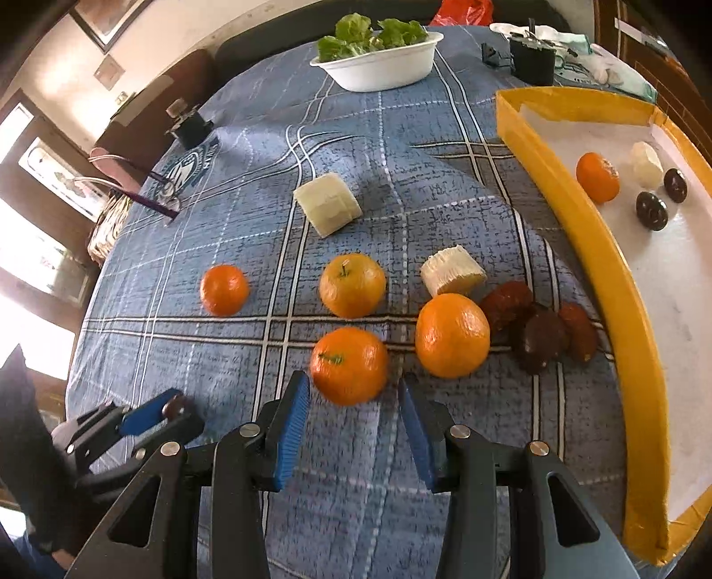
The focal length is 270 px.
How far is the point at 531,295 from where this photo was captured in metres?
0.114

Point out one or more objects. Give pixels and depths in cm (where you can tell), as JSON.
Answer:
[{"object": "orange", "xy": [349, 364], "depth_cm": 11.6}, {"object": "yellow-rimmed tray", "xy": [618, 285]}, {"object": "black cup", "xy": [531, 58]}]

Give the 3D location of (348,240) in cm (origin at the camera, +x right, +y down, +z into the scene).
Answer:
(-0.2, -4.4, 17.5)

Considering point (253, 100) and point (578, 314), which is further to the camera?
point (253, 100)

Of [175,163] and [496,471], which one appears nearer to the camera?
[496,471]

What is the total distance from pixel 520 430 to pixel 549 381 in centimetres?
2.8

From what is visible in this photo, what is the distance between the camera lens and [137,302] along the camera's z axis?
0.781 feet

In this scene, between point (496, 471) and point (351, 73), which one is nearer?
point (496, 471)

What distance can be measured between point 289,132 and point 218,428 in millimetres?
248

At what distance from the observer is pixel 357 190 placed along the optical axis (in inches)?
7.20

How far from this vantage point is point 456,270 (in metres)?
0.117

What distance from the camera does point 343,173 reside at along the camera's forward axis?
0.184 metres

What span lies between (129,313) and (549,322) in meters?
0.373

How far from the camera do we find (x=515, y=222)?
12.1 centimetres

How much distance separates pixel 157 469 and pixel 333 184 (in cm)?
16.6

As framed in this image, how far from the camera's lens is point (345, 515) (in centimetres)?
11.3

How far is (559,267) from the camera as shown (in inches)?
4.30

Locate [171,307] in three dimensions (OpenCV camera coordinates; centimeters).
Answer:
(-16.4, 0.0, 21.2)
